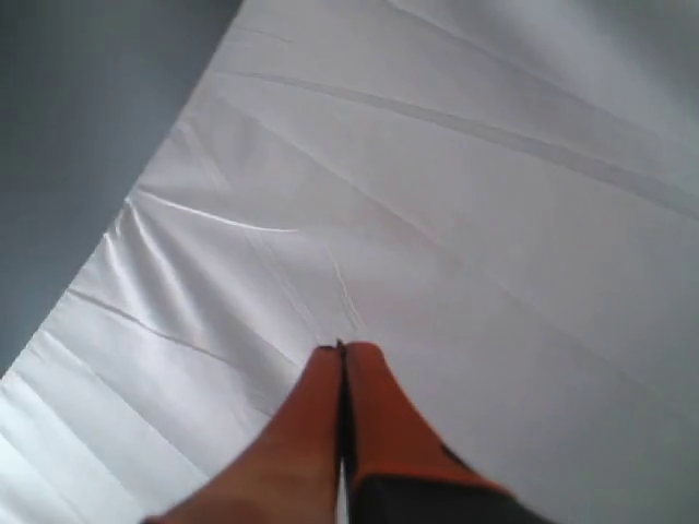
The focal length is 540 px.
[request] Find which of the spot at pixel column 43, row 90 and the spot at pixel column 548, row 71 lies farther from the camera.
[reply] the spot at pixel column 43, row 90
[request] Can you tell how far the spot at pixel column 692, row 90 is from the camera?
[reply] approx. 67.1 cm
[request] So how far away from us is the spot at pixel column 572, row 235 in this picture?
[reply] approx. 71.6 cm
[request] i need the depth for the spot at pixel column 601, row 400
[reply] approx. 70.5 cm
